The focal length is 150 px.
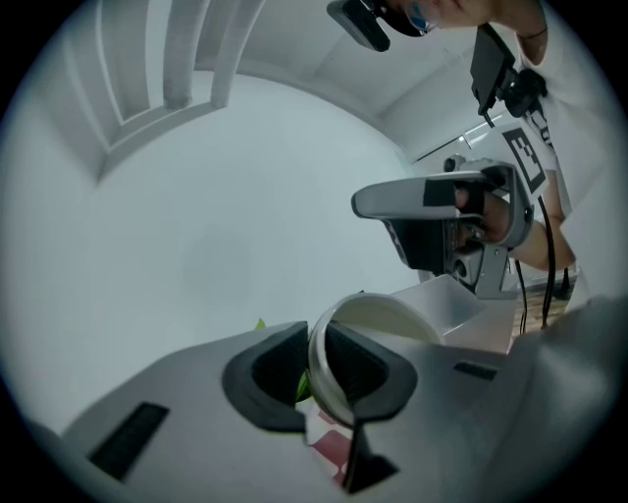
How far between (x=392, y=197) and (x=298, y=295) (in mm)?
452

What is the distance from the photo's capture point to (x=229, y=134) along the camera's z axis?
486mm

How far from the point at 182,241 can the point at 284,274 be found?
333 mm

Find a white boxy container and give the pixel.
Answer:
(461,300)

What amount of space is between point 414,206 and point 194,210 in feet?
1.762

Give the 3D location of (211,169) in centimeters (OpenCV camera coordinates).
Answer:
(-36.3, -30.3, 42.8)

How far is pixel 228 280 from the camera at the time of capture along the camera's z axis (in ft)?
1.299

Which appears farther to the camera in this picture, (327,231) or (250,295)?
(327,231)

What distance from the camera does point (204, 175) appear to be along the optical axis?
1.353 ft

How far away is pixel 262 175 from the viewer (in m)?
0.525

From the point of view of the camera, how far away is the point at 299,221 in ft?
1.843

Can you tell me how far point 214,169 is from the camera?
434mm

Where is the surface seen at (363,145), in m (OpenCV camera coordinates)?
(0.407, -0.871, 1.003)

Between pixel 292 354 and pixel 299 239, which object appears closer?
pixel 292 354

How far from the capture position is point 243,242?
44.3 centimetres

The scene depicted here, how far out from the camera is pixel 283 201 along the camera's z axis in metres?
0.545

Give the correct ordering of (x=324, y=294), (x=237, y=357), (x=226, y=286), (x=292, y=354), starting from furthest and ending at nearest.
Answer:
1. (x=324, y=294)
2. (x=226, y=286)
3. (x=292, y=354)
4. (x=237, y=357)

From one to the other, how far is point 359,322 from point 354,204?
108 mm
